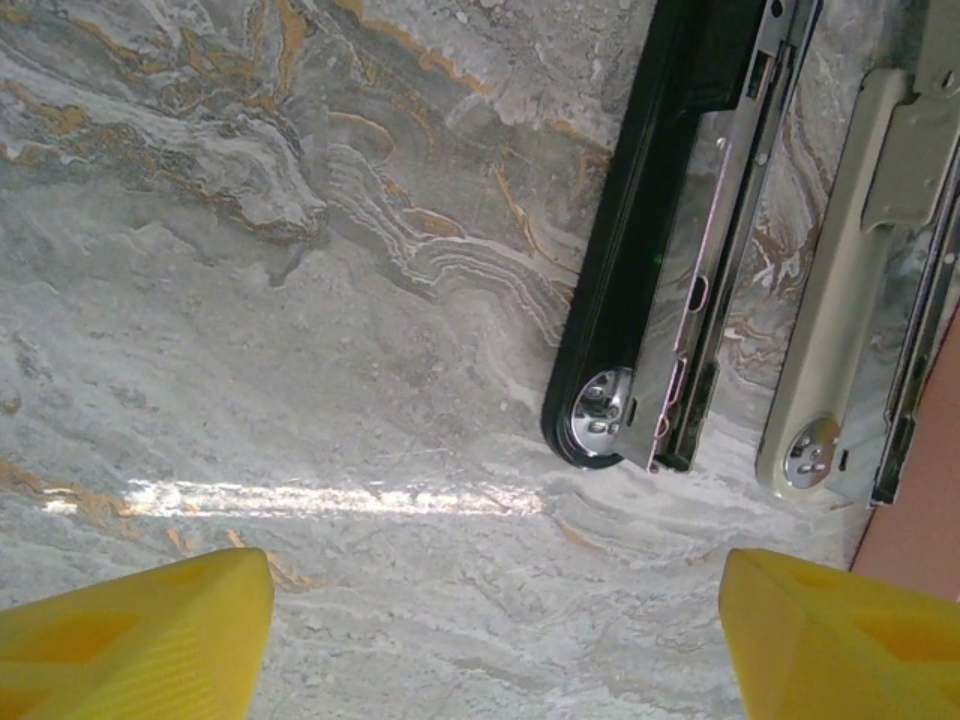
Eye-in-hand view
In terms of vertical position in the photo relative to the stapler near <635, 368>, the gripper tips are further down.
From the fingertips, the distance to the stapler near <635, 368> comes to 0.089 m.
